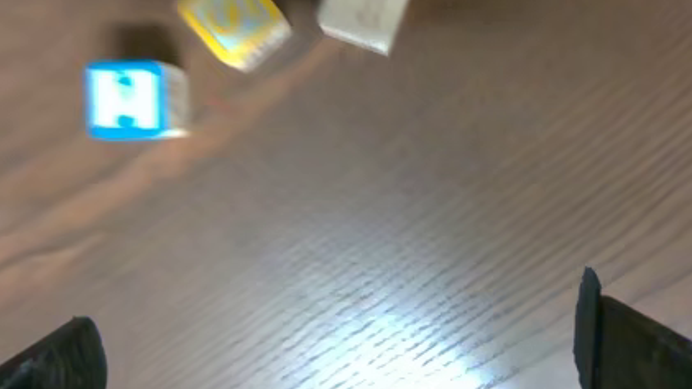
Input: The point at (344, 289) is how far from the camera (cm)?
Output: 24.8
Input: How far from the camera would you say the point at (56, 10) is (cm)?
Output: 23.1
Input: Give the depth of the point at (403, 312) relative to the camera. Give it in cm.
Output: 24.9
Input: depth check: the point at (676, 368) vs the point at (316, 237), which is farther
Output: point at (316, 237)
